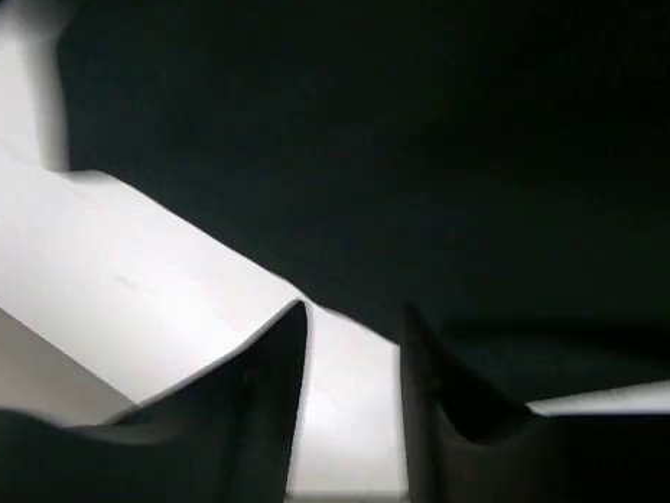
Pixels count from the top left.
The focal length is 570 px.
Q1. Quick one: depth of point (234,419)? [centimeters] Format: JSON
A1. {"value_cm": 7.4}

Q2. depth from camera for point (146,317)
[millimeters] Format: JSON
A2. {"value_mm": 372}

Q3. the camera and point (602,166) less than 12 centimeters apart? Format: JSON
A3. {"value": false}

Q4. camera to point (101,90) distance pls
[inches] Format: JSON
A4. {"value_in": 8.9}

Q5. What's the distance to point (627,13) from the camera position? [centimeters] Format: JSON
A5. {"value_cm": 12.9}

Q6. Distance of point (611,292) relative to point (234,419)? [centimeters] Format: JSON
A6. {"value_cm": 16.2}

